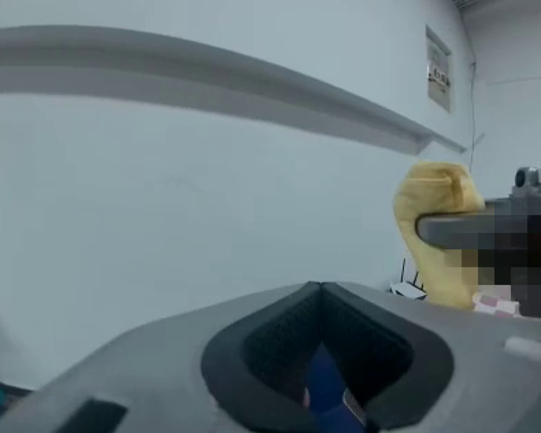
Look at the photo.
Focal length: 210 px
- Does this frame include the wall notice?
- Yes
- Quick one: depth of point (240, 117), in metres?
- 0.666 m
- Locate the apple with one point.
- The camera can't see the apple from here.
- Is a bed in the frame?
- No
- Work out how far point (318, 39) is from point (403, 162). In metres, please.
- 0.882 m
